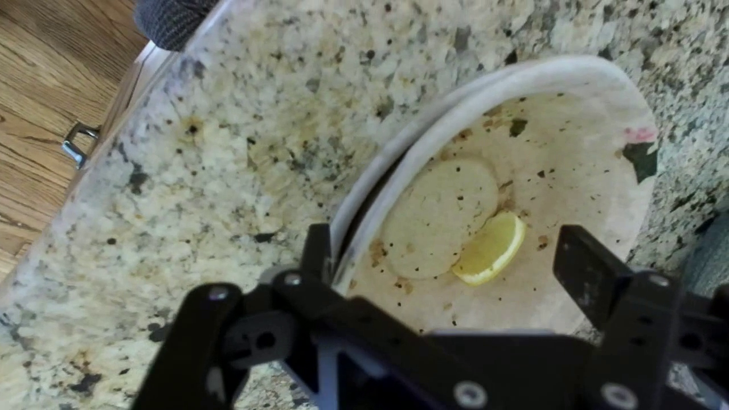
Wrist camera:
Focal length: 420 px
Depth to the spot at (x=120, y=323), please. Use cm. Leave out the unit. 22.1
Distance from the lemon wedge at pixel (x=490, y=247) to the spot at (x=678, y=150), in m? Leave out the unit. 0.192
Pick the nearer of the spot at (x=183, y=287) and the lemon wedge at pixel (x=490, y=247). spot at (x=183, y=287)
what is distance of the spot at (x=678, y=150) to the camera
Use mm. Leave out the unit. 334
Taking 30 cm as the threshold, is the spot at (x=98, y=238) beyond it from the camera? no
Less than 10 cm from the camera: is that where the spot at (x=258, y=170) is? no
